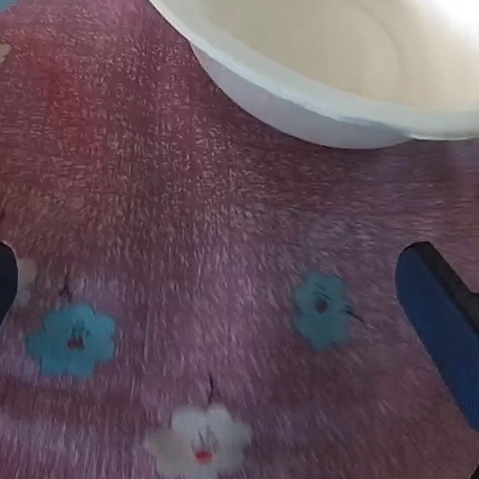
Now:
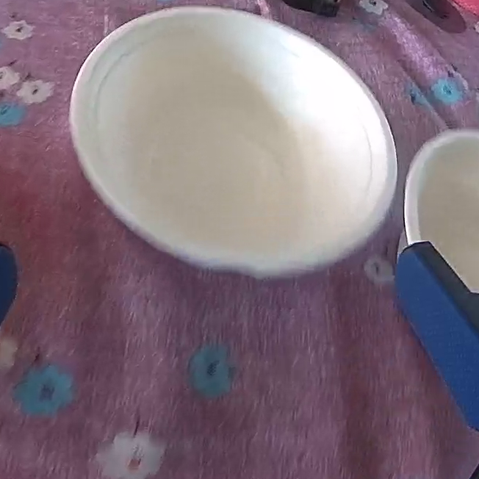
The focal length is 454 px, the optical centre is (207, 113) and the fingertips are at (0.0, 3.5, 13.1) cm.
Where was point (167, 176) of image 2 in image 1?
[253, 31]
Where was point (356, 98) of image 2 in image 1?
out of view
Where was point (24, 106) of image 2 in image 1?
out of view
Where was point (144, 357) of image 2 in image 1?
[224, 290]
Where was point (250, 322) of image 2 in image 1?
[373, 239]
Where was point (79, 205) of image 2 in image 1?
[134, 77]
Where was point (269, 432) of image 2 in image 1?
[400, 399]
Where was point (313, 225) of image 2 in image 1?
[453, 94]
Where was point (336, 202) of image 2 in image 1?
[477, 69]
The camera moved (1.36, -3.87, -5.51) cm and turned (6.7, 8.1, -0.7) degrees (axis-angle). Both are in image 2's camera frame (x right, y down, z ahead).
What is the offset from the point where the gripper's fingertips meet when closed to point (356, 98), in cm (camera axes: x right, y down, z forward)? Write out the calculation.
In image 1: out of view, so can't triangulate
Depth ≈ 23.2 cm
Right of the camera ≈ 7.9 cm
Down from the camera ≈ -0.8 cm
From the fingertips = (right, down, depth) - fingertips = (7.9, -0.8, 23.2) - (0.0, 3.5, 13.1) = (7.9, -4.3, 10.1) cm
Between the fingers? no
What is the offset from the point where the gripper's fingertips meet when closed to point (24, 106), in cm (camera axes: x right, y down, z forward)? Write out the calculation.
In image 1: out of view, so can't triangulate
Depth ≈ 24.2 cm
Right of the camera ≈ -10.3 cm
Down from the camera ≈ -0.4 cm
From the fingertips = (right, down, depth) - fingertips = (-10.3, -0.4, 24.2) - (0.0, 3.5, 13.1) = (-10.3, -3.9, 11.1) cm
Between the fingers? no
